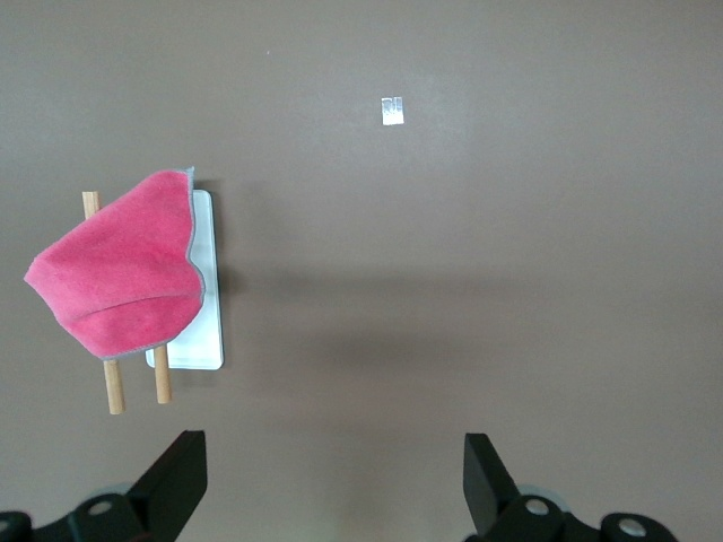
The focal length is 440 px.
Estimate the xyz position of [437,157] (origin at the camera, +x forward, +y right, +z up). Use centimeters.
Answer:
(52.2, 8.7, 14.1)

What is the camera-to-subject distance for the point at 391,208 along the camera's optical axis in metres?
0.54

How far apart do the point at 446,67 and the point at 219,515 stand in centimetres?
69.0

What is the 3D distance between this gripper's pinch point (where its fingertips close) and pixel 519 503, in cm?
7.5

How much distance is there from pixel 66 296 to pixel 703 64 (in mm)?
710

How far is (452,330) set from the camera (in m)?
0.56

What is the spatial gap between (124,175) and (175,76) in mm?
141

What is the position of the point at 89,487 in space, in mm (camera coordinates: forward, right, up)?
(655, -416, -320)

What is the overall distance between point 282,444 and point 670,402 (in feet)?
1.70

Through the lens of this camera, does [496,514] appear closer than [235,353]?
Yes

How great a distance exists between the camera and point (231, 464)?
629mm

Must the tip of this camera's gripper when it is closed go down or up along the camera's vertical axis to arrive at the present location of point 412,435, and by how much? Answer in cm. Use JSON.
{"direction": "down", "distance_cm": 15.6}

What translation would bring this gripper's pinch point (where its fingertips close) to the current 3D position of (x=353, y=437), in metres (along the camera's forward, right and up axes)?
(0.441, -0.006, -0.162)

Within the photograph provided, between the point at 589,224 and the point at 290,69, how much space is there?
0.40 m

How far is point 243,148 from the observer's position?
1.763 ft

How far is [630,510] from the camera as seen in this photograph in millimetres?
596

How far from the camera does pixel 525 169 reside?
20.39 inches

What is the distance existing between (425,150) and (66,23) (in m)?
0.46

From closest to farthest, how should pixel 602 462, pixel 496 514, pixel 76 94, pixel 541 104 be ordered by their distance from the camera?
1. pixel 496 514
2. pixel 541 104
3. pixel 76 94
4. pixel 602 462

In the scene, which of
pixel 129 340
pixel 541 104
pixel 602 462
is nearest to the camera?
pixel 129 340

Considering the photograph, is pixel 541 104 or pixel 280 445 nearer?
pixel 541 104

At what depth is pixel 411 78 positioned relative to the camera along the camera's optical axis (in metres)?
0.51

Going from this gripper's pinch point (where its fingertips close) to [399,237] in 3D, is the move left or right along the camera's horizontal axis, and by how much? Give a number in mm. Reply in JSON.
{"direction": "right", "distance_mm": 53}

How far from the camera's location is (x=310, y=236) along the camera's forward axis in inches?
21.79

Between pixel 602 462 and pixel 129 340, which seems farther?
pixel 602 462

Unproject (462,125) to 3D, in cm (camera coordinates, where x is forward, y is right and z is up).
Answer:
(51.3, 11.5, 17.6)

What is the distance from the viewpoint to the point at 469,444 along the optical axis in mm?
140
